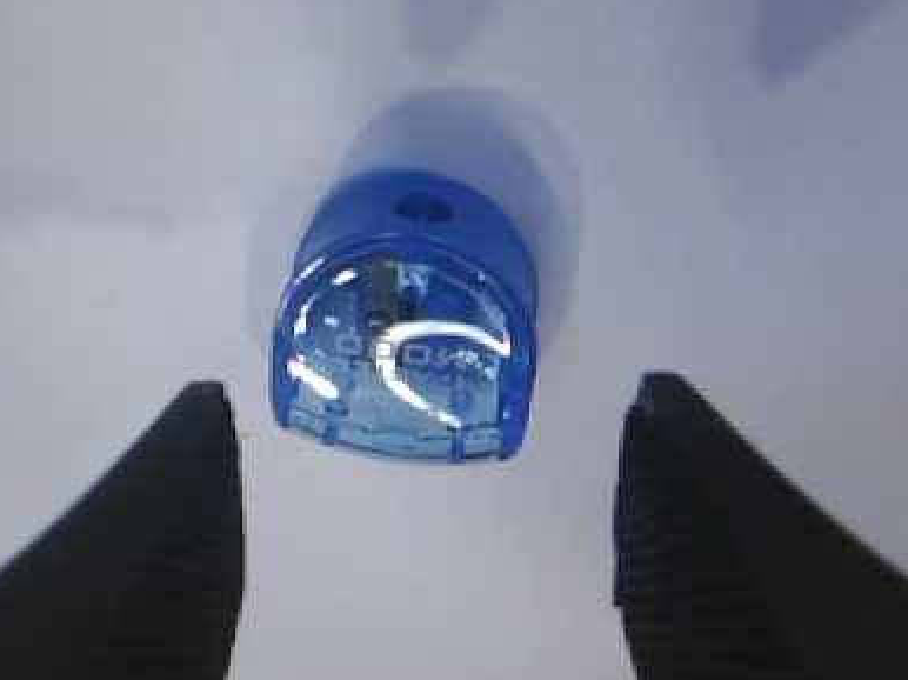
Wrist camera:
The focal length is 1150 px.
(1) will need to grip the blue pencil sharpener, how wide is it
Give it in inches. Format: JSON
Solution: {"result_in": 1.3}
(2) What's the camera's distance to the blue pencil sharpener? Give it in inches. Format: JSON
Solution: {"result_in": 6.0}
